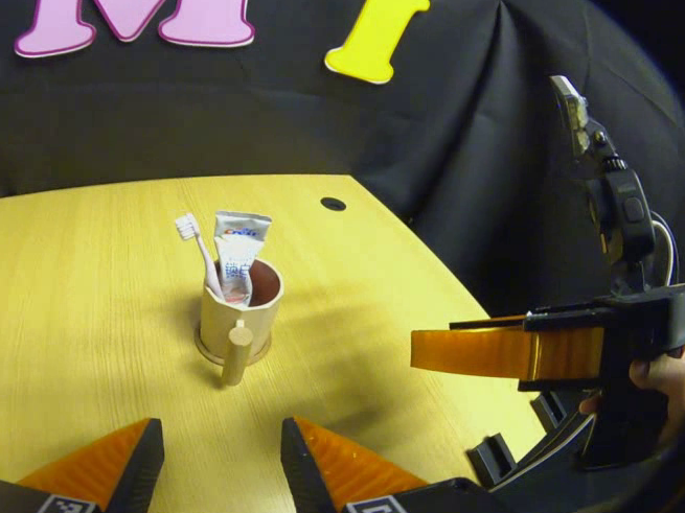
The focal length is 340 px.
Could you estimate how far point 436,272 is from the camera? 60.3 cm
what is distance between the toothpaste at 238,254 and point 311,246 25.1 cm
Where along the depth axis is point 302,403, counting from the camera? 31.7 cm
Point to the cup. 250,316
